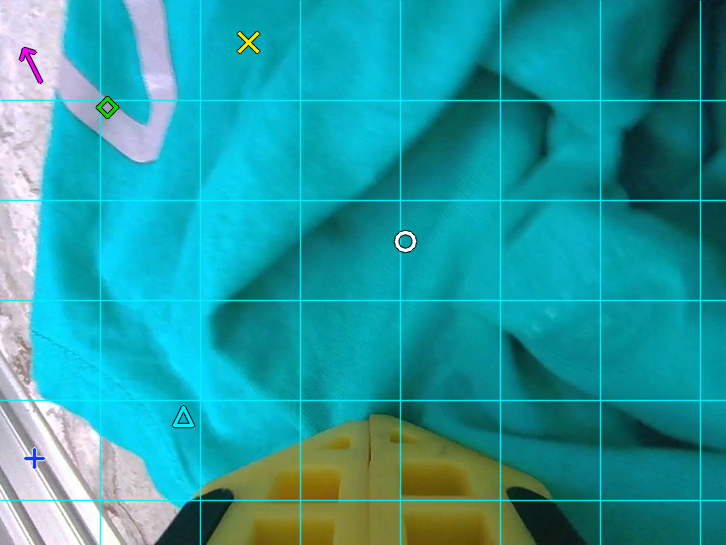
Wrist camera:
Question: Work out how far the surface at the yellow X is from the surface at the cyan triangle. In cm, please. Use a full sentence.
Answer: The surface at the yellow X and the surface at the cyan triangle sit about 10.4 centimeters from each other.

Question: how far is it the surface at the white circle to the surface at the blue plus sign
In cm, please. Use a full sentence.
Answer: The 3D distance between the surface at the white circle and the surface at the blue plus sign comes to 19.8 centimeters.

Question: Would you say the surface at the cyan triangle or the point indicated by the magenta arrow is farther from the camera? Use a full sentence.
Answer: Of the two, the surface at the cyan triangle and the point indicated by the magenta arrow, the farther is the point indicated by the magenta arrow.

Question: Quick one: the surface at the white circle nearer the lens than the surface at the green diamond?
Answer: yes

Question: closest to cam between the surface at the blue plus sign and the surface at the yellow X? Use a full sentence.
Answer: Depth-wise, of the surface at the blue plus sign and the surface at the yellow X, the nearer is the surface at the yellow X.

